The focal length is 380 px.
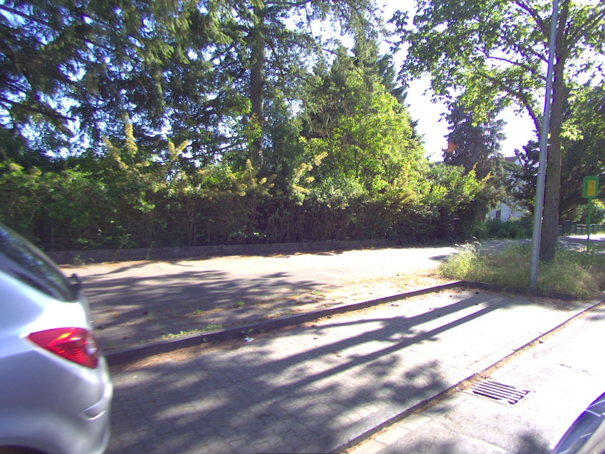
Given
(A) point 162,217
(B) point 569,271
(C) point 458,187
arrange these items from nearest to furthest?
(B) point 569,271 < (A) point 162,217 < (C) point 458,187

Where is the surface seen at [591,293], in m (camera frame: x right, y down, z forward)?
(5.80, 1.28, 7.67)

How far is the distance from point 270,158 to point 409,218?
21.5 ft

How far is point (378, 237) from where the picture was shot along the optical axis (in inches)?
550

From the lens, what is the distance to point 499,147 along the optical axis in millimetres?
34733

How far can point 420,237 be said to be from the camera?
51.7 feet

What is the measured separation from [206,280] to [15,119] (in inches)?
364

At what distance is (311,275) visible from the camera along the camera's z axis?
7.23m

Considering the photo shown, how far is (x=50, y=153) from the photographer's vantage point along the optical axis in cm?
977

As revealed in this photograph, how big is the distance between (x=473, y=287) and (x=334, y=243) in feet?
17.7

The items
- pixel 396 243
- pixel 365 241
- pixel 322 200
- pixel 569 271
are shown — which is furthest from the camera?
pixel 396 243

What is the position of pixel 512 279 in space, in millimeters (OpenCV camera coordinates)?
(4358, 1050, 7907)

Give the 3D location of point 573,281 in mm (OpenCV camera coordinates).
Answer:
(5463, 1055, 7695)

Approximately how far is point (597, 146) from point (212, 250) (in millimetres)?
21675

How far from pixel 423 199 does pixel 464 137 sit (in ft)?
79.7

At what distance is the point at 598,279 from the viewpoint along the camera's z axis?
8.10 m

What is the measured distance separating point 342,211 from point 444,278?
17.5ft

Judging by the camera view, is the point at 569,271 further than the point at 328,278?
Yes

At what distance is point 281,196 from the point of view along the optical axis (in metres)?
10.7

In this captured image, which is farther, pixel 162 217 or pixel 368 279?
pixel 162 217

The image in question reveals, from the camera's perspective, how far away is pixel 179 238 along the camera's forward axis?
918 cm

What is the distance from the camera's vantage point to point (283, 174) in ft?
38.4
